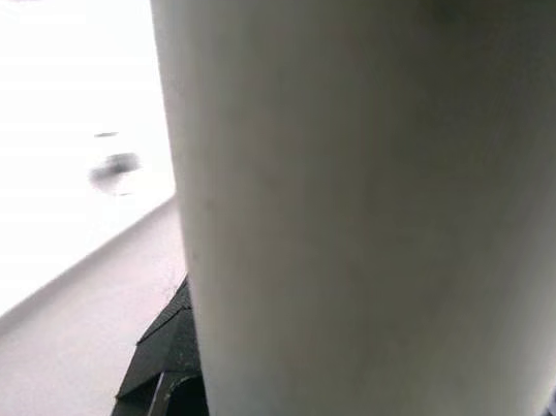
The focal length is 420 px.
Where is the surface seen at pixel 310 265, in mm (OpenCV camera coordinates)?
(4, 7, 52)

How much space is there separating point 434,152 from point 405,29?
1.4cm

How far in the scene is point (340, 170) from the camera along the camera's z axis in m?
0.050

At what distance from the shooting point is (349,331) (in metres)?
0.055

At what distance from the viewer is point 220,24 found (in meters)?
0.048

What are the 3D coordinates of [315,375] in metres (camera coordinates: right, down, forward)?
(0.005, 0.023, 0.058)

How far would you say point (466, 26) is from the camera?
0.149ft

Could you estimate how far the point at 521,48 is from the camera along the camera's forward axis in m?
0.046

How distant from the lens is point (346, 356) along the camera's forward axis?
0.183 feet

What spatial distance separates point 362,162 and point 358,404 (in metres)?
0.034

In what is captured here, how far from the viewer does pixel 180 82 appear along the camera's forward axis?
1.98 inches

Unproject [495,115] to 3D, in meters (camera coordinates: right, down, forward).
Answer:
(0.025, -0.011, 0.047)

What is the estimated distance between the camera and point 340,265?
0.052 m

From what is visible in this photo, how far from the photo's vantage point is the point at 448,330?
54mm

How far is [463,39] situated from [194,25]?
0.031 metres

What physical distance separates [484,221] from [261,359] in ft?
0.114
